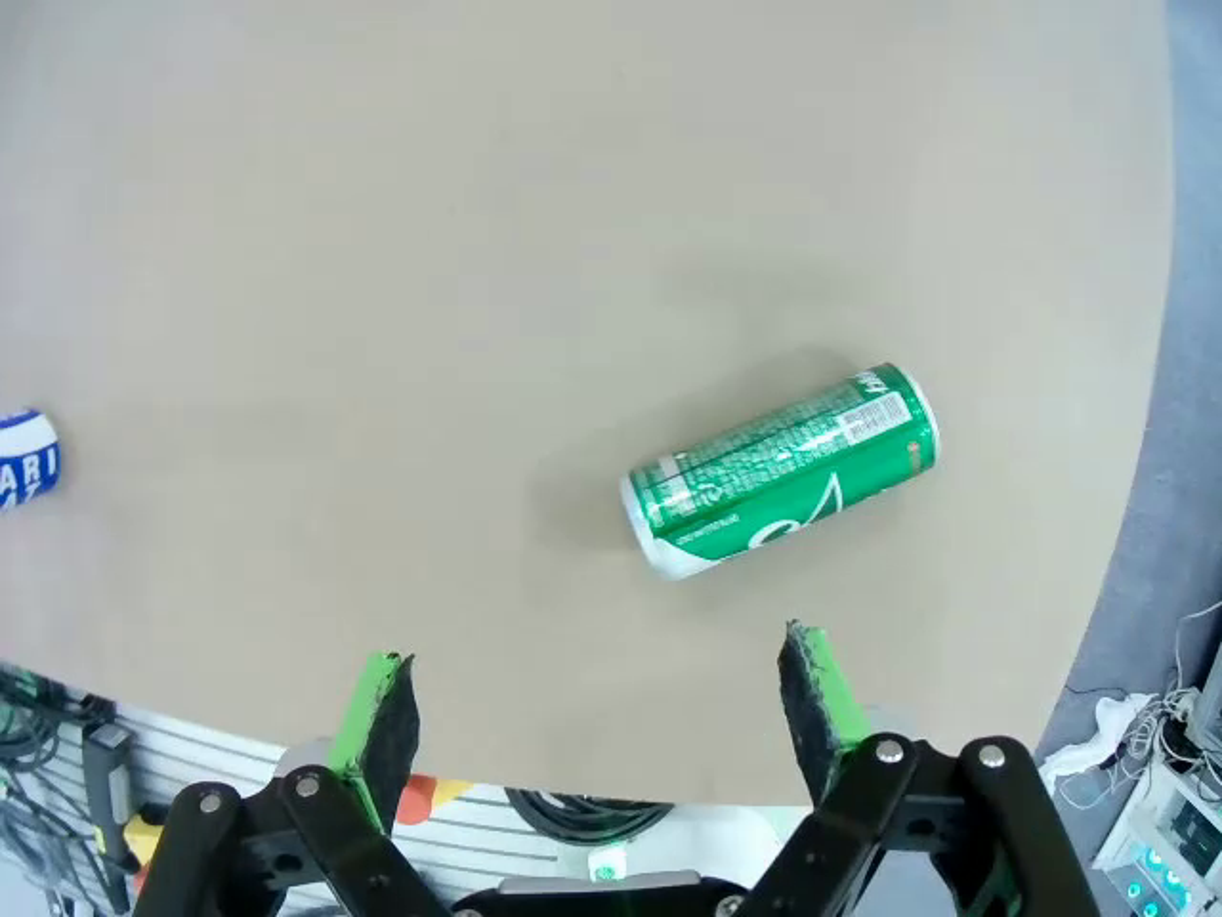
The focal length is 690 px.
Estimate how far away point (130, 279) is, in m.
0.29
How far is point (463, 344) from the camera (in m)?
0.31
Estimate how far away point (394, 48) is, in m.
0.27
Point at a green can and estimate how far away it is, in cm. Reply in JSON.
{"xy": [728, 495], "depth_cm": 27.6}
